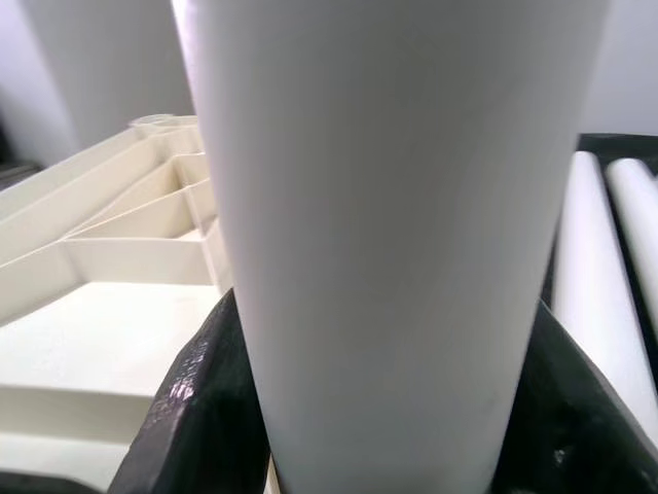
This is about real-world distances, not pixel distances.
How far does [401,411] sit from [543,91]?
1.61 inches

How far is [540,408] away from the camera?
0.187 ft

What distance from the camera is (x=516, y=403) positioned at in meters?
0.060

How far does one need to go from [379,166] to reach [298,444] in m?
0.040

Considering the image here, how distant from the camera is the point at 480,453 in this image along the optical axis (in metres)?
0.058

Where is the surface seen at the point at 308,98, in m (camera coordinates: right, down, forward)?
(-0.002, -0.015, 0.043)

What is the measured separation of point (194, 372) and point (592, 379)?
0.056 metres

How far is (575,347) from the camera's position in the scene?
63 mm

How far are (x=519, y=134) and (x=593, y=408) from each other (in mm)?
38

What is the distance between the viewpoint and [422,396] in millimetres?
53

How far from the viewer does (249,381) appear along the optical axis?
0.200 ft

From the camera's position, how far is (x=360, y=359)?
5.2 centimetres

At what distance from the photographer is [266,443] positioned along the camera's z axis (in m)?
0.064

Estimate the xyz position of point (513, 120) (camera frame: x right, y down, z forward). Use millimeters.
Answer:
(20, -13, 44)

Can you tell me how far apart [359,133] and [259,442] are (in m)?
0.047

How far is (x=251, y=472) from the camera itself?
0.061 m

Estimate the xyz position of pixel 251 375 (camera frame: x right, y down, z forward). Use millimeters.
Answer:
(-11, 19, 62)
